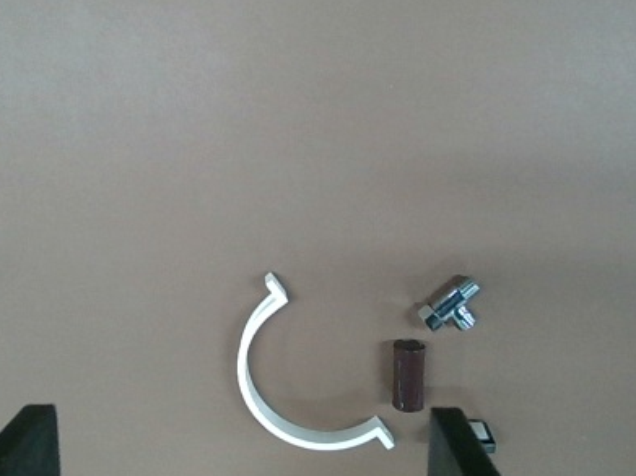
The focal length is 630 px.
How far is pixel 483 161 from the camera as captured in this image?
22.72 inches

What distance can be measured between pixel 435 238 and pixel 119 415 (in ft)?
1.145

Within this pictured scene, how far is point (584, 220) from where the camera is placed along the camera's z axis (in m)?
0.591

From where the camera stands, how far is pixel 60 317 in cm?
59.3

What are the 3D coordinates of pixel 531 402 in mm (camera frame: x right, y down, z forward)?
(204, 157, 625)

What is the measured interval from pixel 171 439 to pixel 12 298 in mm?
206

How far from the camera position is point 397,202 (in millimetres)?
582

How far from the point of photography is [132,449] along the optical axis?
2.041ft

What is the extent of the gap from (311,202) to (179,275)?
142 mm

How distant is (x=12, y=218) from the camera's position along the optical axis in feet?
1.881

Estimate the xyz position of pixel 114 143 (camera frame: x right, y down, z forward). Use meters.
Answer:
(-0.186, -0.086, 0.563)

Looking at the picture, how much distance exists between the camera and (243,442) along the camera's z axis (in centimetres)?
62.4

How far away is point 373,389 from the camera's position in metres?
0.617

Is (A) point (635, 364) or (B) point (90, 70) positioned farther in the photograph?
(A) point (635, 364)

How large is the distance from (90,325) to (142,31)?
0.917ft

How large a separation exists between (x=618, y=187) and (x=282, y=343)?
13.46 inches

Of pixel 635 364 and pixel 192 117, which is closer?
pixel 192 117

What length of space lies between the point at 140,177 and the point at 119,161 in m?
0.024

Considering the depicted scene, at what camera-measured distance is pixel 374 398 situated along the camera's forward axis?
61.9cm

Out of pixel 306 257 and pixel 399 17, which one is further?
pixel 306 257

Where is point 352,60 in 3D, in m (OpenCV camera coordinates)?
(0.030, -0.158, 0.556)
